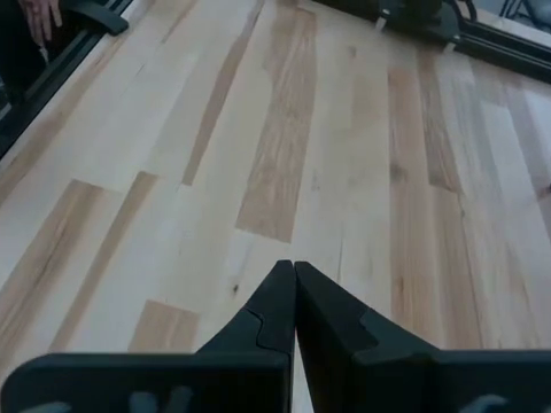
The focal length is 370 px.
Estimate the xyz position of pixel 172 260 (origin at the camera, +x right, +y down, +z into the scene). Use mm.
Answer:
(-73, 38, 259)

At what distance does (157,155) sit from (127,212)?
0.198 ft

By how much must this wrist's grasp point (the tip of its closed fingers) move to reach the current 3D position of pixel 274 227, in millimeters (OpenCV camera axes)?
(-6, -2, 189)

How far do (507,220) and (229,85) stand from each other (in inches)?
12.22

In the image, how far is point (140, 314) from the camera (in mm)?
233

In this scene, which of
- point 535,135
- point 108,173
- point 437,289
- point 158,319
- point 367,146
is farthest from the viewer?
point 535,135

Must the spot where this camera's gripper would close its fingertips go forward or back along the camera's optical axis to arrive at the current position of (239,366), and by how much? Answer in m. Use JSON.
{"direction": "back", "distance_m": 0.074}

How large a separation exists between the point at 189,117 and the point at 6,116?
0.483 feet

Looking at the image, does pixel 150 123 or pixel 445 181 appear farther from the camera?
pixel 445 181

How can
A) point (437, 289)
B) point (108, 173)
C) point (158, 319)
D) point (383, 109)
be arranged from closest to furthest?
point (158, 319), point (108, 173), point (437, 289), point (383, 109)

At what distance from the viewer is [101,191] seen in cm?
27.4

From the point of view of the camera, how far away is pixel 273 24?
0.463m

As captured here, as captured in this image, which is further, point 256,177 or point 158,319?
point 256,177

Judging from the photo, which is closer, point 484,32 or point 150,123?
point 150,123

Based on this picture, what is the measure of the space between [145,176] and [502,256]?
1.064 feet

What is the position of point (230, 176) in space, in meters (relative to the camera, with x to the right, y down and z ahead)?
(-0.039, -0.026, 0.315)

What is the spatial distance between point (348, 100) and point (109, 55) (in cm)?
25.3

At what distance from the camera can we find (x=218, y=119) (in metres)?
0.348

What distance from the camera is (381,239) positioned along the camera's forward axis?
1.057 feet

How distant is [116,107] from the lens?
32.4 cm

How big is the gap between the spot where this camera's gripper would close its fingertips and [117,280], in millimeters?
174

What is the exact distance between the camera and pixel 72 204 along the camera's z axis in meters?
0.262

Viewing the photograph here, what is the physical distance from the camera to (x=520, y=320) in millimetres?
314

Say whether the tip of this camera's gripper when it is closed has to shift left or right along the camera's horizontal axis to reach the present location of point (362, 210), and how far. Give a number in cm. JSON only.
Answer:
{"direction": "right", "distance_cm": 7.1}

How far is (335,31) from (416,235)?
0.998ft

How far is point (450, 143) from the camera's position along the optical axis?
0.424 meters

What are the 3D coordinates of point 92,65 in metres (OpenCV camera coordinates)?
(-0.174, -0.133, 0.343)
